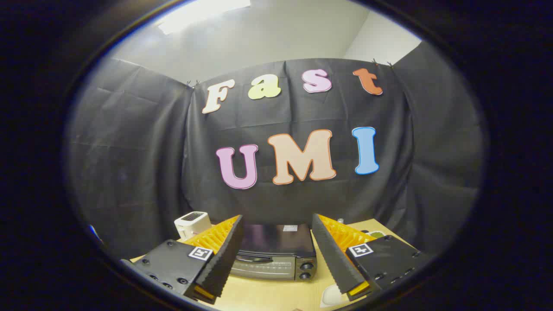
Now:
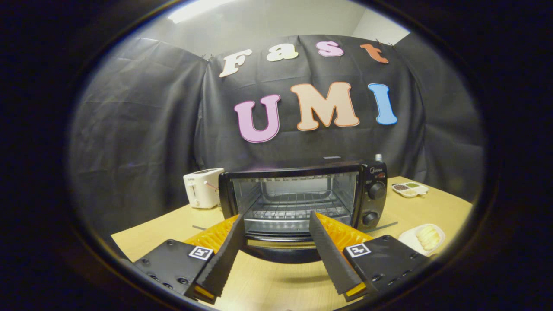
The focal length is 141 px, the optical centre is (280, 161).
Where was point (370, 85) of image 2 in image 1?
[354, 130]
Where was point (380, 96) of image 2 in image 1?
[363, 143]
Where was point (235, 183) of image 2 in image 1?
hidden
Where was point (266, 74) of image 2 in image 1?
[246, 117]
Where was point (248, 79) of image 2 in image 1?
[229, 121]
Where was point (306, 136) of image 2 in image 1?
[282, 187]
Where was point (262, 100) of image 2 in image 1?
[240, 149]
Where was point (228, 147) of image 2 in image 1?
[212, 189]
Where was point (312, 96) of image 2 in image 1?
[289, 148]
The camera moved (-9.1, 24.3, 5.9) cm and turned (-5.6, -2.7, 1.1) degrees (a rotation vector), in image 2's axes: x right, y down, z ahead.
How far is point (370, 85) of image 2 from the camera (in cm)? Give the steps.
In image 1: (354, 130)
Lens distortion: too large to triangulate
Estimated depth: about 59.3 cm
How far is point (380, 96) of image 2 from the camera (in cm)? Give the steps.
In image 1: (363, 143)
Lens distortion: too large to triangulate
Estimated depth: about 58.7 cm
